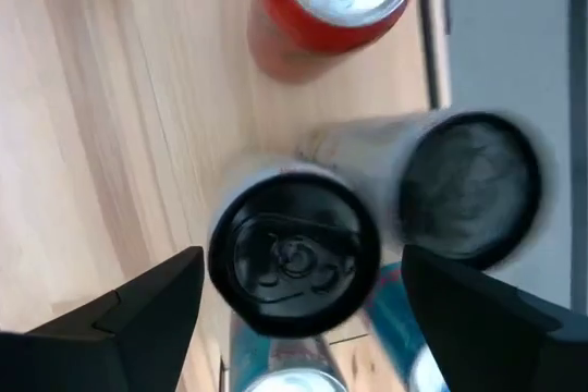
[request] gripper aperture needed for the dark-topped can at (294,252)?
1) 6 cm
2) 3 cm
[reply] 1) 6 cm
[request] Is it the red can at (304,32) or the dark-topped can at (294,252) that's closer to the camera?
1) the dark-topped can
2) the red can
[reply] 1) the dark-topped can
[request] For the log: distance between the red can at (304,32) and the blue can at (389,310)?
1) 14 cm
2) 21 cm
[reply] 1) 14 cm
